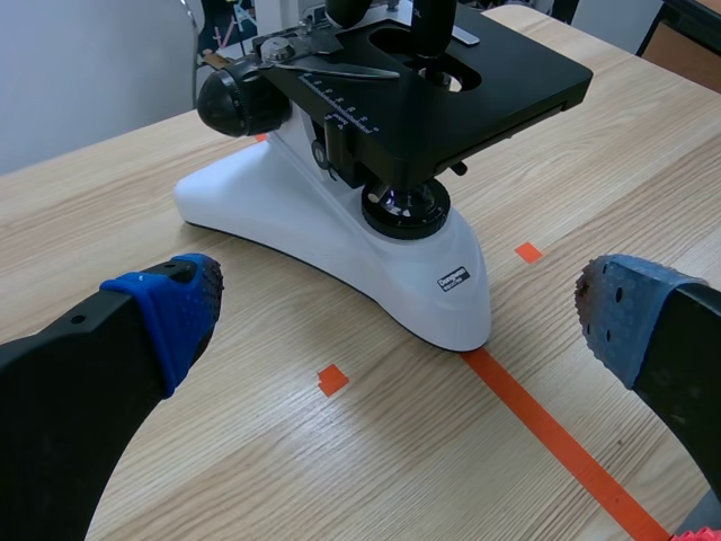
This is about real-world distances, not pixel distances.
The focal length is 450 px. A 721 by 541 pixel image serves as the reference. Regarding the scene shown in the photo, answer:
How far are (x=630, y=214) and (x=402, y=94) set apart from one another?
32.8cm

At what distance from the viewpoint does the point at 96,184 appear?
0.450m

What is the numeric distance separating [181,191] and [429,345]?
25.3 centimetres

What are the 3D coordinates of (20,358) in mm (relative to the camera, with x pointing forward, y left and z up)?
(61, 48, -11)

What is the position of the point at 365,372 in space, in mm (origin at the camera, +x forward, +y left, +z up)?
(329, -1, -70)

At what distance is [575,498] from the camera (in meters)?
0.278

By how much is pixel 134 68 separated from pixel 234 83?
1196 mm

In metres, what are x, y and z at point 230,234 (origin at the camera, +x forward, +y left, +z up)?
(0.398, 0.121, 0.039)

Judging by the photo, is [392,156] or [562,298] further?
[562,298]

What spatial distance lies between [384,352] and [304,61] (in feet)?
0.678

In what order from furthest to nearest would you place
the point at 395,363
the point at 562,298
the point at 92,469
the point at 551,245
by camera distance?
1. the point at 551,245
2. the point at 562,298
3. the point at 395,363
4. the point at 92,469

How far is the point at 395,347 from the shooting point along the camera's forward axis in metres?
0.342

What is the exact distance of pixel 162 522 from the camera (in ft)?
0.872

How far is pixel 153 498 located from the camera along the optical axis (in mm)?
273

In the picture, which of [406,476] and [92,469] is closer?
[92,469]

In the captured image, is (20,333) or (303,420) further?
(20,333)

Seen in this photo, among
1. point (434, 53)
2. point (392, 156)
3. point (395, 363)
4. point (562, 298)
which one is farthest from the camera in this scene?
point (562, 298)

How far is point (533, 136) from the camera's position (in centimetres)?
51.6

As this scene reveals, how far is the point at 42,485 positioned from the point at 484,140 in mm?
206

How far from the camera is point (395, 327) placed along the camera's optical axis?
0.352 metres

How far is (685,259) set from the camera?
0.403m

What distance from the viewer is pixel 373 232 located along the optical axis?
31.7cm

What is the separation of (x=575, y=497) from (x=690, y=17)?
38.55 inches
